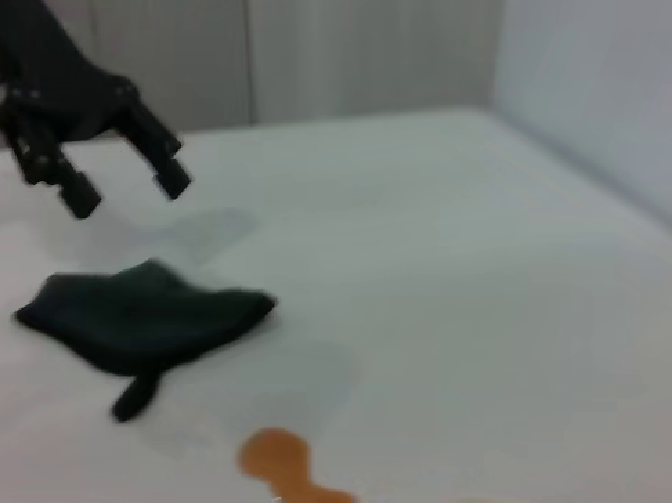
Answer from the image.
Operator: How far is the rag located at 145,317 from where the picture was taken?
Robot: roughly 52.5 cm
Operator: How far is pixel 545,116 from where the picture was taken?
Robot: roughly 81.1 cm
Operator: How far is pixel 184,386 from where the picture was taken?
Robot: roughly 48.4 cm
